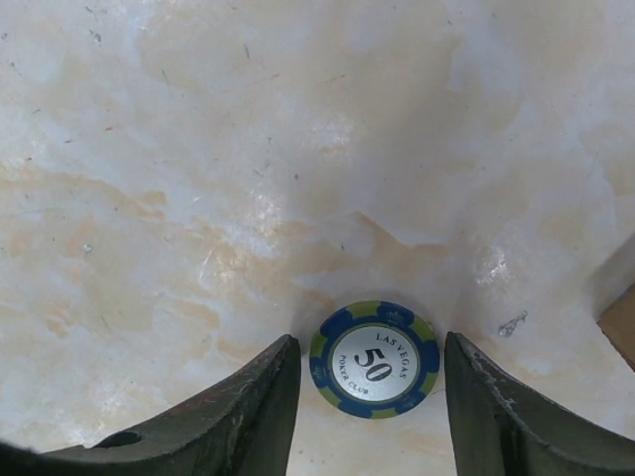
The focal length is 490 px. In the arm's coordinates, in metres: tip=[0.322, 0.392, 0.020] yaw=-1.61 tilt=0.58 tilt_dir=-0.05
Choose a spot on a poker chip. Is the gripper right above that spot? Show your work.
Poker chip: pixel (373, 358)
Where the gripper would land: (372, 343)
Error right in the picture ≈ 0.000 m
Error up in the picture ≈ -0.003 m
Picture right, in the arm's axes = (cos(yaw), sin(yaw)) = (cos(-1.61), sin(-1.61)) = (-0.039, -0.999)
Picture up, in the arm's axes = (-sin(yaw), cos(yaw)) = (0.999, -0.039)
Move = error right × picture right + error up × picture up = 0.000 × (-0.039, -0.999) + (-0.003) × (0.999, -0.039) = (-0.003, 0.000) m
New position = tip + move = (0.322, 0.392) + (-0.003, 0.000) = (0.319, 0.392) m
Distance to move = √((-0.003)² + 0.000²) = 0.003 m
Lined up (within 0.02 m)? 0.003 < 0.02, so yes
